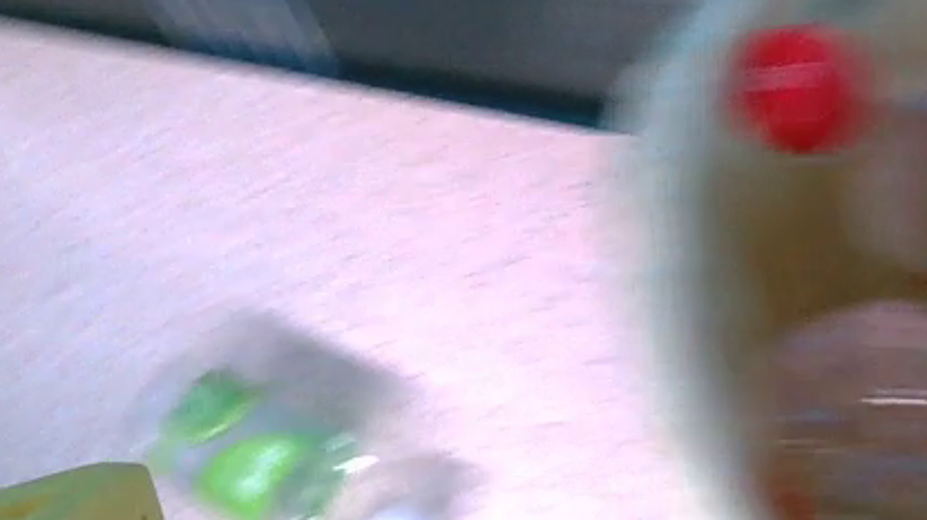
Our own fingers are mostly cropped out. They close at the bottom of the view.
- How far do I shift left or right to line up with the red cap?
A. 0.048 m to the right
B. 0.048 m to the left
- A. 0.048 m to the right
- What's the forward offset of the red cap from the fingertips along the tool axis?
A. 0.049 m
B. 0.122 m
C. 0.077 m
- B. 0.122 m
